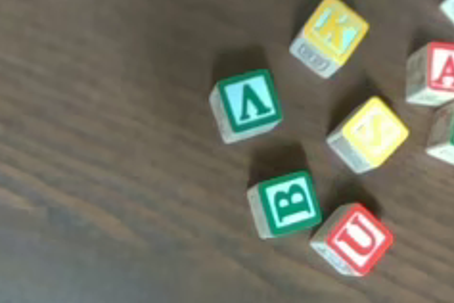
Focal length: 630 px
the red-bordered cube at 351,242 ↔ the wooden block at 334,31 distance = 12 centimeters
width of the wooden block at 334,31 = 3 centimeters
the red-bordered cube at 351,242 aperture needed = 4 centimeters
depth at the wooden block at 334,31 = 35 centimeters
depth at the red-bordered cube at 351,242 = 35 centimeters
